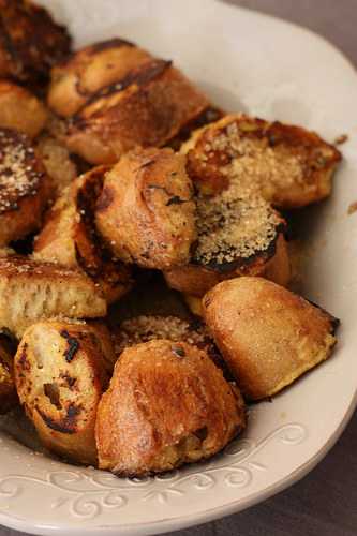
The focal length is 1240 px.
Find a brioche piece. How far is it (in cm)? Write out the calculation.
Pixel: (263, 160)
Opposite edges: (182, 147), (333, 170)
Apparent size = √((333 - 182)² + (170 - 147)²) = 153 px
True size ≈ 6.0 cm
Depth = focal length × true size / apparent size = 1240 × 6.0 / 153 = 48.6 cm
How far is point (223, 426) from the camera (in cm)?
39.7
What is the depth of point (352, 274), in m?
0.46
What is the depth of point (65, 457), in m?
0.42
